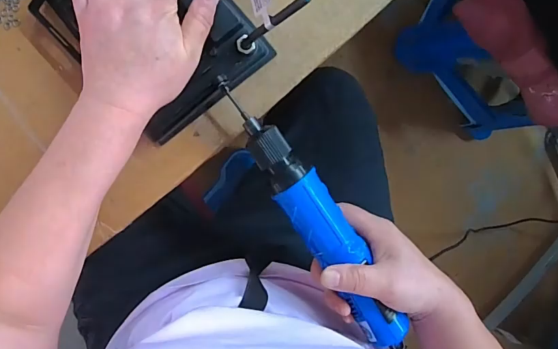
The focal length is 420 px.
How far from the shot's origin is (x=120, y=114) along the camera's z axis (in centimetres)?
28.5

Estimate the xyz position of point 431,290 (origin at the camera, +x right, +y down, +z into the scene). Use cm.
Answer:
(13.3, 9.4, 32.9)

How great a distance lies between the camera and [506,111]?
106.3cm

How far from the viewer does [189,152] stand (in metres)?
0.365

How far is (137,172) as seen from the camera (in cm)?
36.0

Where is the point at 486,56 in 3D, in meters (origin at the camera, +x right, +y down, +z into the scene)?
(0.445, -0.227, 0.772)

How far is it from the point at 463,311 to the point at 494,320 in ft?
3.191

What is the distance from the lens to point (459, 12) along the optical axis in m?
0.760

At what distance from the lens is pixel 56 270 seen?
0.869 feet

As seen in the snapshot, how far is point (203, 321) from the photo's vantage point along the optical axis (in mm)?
321

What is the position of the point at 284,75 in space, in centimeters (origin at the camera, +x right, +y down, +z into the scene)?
(0.7, -8.6, 36.5)

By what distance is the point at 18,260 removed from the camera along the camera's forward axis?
241 millimetres

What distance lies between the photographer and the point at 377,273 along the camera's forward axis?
32.0 centimetres
